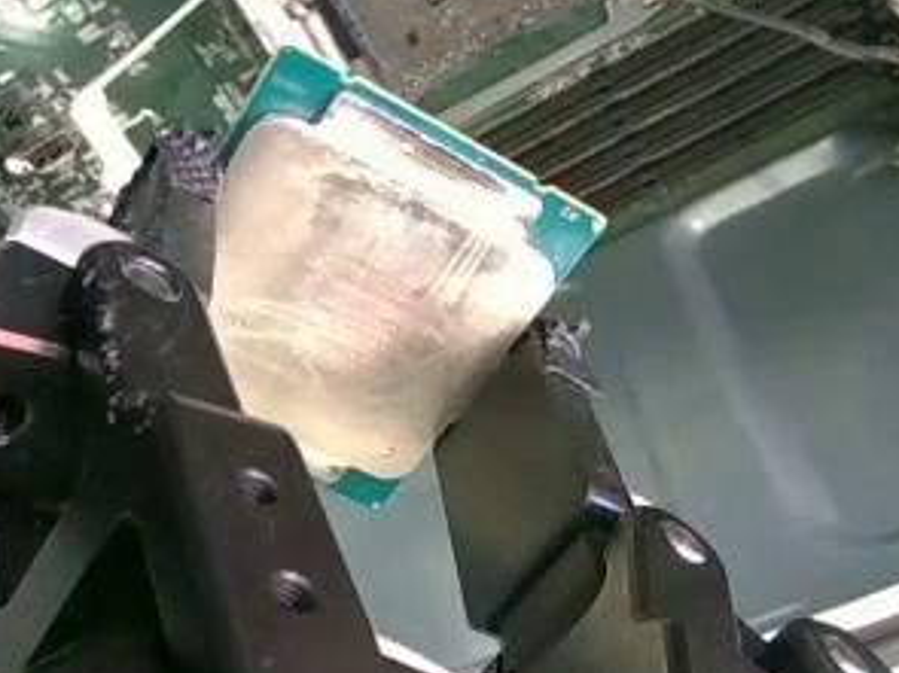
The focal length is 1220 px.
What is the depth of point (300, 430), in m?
0.156
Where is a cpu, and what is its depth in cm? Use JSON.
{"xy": [370, 299], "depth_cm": 14.6}
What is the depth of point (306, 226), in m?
0.141
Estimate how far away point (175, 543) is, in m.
0.080
